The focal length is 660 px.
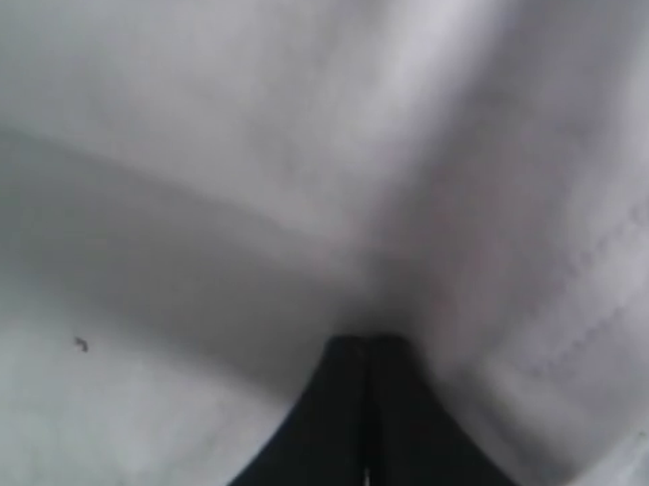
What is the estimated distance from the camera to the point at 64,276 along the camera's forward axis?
0.123 meters

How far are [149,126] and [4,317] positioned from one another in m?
0.057

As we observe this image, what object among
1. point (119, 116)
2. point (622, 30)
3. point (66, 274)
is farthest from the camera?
point (66, 274)

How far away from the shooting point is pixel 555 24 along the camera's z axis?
81 millimetres

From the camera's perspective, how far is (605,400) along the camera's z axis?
116 millimetres

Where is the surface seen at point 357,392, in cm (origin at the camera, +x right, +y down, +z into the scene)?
(0.5, 2.1, 9.6)

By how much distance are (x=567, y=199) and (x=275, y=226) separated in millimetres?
45

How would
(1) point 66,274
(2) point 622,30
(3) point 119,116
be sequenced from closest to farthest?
(2) point 622,30 → (3) point 119,116 → (1) point 66,274

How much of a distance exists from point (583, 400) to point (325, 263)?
0.052 m

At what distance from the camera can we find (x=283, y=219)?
10.6 centimetres

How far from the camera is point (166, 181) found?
0.350ft

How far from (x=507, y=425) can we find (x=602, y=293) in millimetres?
33

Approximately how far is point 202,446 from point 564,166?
9.5 cm

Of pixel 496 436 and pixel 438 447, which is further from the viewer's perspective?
pixel 496 436

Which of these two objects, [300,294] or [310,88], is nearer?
[310,88]

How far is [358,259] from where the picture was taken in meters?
0.109

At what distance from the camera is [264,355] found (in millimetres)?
125

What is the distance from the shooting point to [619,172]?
0.300ft

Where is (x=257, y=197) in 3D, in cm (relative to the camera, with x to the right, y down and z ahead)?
(-1.0, -0.7, 10.5)

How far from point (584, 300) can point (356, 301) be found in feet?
0.122

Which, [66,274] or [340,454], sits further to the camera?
[66,274]

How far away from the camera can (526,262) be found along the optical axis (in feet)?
0.342

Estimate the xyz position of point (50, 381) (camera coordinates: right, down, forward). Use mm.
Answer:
(-55, 28, 142)
